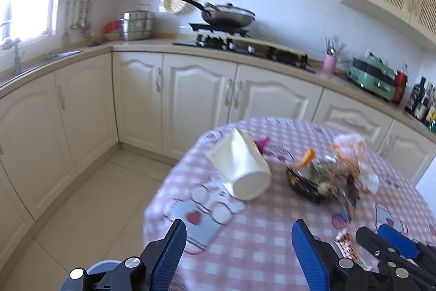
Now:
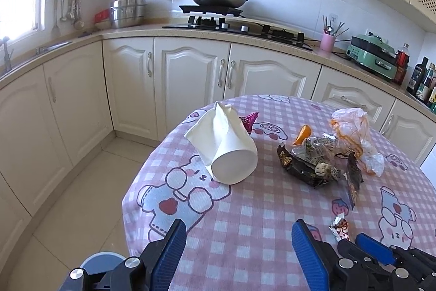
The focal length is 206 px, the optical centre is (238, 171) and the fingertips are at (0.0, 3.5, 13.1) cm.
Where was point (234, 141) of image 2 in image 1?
[251, 163]
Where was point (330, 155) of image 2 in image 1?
[331, 176]
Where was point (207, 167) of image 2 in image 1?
[225, 184]
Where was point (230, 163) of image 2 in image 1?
[248, 182]
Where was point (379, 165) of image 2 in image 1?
[374, 184]
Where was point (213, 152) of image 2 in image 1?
[231, 172]
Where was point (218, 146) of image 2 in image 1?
[237, 167]
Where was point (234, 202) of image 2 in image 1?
[250, 215]
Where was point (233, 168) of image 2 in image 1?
[250, 186]
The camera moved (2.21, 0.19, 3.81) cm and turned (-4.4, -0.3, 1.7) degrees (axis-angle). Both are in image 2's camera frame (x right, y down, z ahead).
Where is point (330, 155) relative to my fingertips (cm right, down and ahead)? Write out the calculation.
Match in image 1: (331, 176)
Lens distortion: small
With the camera's turn undone = (331, 176) rotated by (4.4, 0.3, -1.7) degrees = (332, 157)
Disparity in x = 332 - 330 = 2 px, too small to triangulate
Depth ~ 27.3 cm
Right of the camera ~ 13.2 cm
Down from the camera ~ -2.2 cm
Offset = (right, down, depth) - fingertips = (13.2, -2.2, 27.3) - (0.0, 3.5, 13.1) = (13.2, -5.7, 14.2) cm
Is that point where the fingertips would close? no
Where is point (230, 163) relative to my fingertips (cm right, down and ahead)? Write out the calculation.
Match in image 1: (248, 182)
Lens distortion: small
With the camera's turn undone = (248, 182) rotated by (4.4, 0.3, -1.7) degrees = (249, 166)
Disparity in x = 249 - 230 = 19 px
Pixels from centre = 249 - 238 = 11 px
Depth = (focal length * move right - pixels from centre * move ahead) / disparity = (206 * 2.21 - 11 * 3.81) / 19 = (455.26 - 41.91) / 19 = 413.35 / 19 = 21.8 cm
Right of the camera = (x - centre x) * depth / focal length = (230 - 238) * 21.8 / 206 = -0.8 cm
Down from the camera = (y - centre y) * depth / focal length = (163 - 171) * 21.8 / 206 = -0.8 cm
Offset = (right, down, depth) - fingertips = (-0.8, -0.8, 21.8) - (0.0, 3.5, 13.1) = (-0.8, -4.3, 8.7) cm
Is that point where the fingertips would close? no
